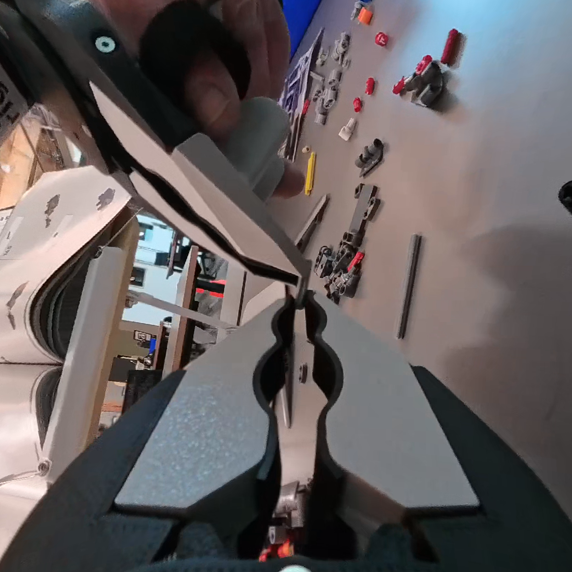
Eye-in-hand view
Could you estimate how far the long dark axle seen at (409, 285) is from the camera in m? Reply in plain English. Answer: Its depth is about 0.190 m.
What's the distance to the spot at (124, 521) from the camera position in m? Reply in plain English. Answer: I'd estimate 0.058 m.
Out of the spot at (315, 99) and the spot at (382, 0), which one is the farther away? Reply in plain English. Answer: The spot at (315, 99) is more distant.
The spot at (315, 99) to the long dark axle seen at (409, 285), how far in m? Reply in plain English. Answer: Around 0.298 m, point to point.
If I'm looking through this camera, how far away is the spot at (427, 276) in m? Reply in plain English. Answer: Its depth is about 0.182 m.
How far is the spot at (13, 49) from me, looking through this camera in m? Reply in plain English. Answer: I'd estimate 0.172 m.
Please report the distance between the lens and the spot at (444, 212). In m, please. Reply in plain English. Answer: The depth is 0.184 m.
